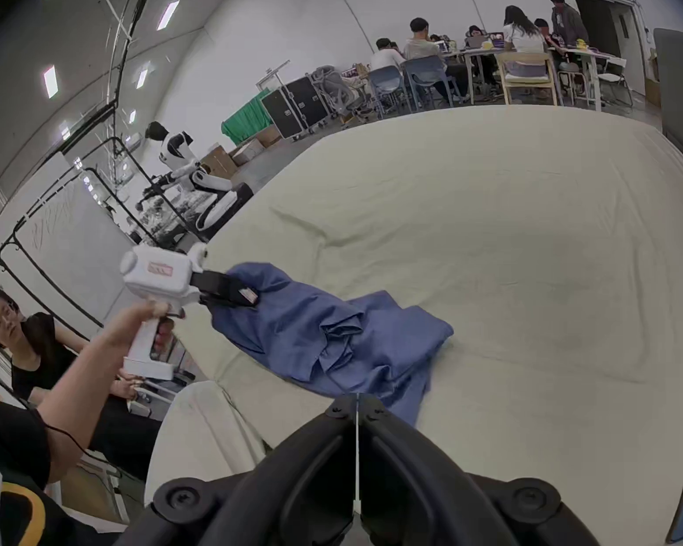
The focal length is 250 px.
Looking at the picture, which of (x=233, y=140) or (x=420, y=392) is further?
(x=233, y=140)

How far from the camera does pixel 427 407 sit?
264 millimetres

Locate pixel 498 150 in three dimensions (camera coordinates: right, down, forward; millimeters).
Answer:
(445, -365, 574)

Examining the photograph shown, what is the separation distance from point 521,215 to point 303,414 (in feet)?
1.704

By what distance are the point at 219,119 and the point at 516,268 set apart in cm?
990.2

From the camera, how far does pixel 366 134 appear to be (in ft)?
3.884

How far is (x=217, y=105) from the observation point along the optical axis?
268.07 inches

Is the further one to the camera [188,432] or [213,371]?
[213,371]

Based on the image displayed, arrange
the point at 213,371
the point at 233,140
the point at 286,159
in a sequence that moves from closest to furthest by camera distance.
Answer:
the point at 213,371 → the point at 286,159 → the point at 233,140

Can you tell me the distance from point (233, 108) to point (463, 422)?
9737mm

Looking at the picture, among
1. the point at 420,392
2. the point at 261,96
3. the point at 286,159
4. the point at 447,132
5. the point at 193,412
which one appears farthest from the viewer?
the point at 261,96

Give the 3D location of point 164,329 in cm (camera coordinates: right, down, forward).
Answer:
(-26.0, 7.6, 30.1)

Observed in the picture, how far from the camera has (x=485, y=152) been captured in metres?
0.592

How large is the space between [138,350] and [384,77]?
361.2 centimetres

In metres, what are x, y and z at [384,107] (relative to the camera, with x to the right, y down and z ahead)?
(0.671, -2.827, 3.626)

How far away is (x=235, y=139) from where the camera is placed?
754.4 cm

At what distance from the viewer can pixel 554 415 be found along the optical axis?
0.584ft

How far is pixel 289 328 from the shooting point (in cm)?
37.6

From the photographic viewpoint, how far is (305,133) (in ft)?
16.912

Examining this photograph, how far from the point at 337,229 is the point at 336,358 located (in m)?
0.367

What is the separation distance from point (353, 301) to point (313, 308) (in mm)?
66

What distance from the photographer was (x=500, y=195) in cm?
44.9

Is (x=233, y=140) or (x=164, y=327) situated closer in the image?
(x=164, y=327)
